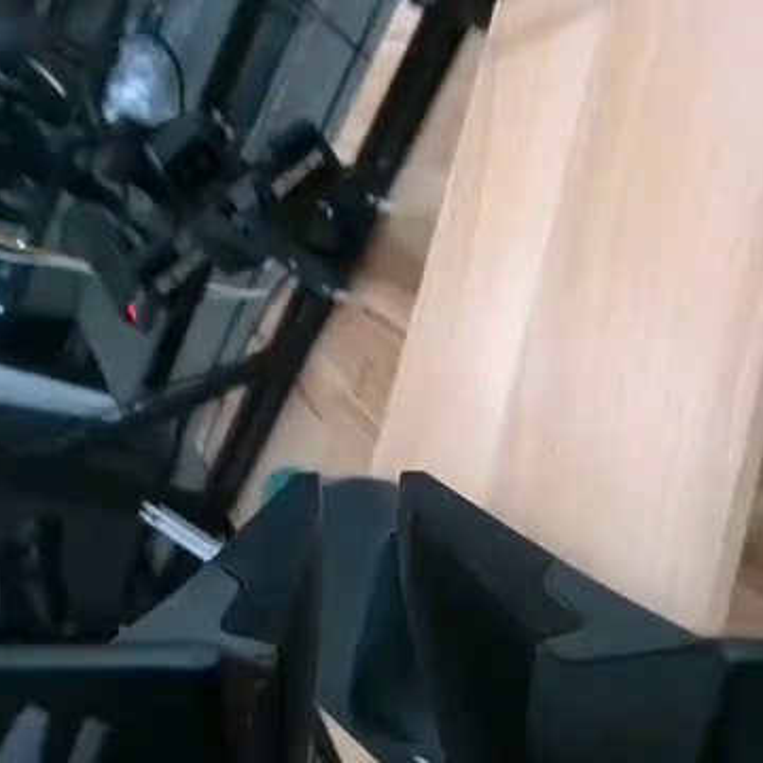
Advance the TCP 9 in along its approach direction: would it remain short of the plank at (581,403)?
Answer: no
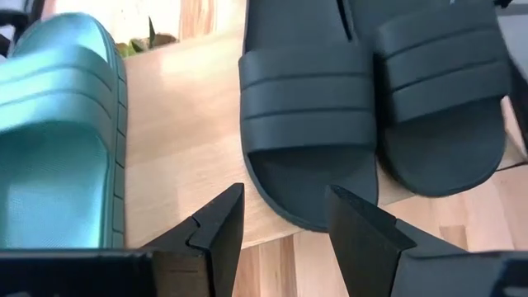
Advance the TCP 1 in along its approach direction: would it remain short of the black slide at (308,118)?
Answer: yes
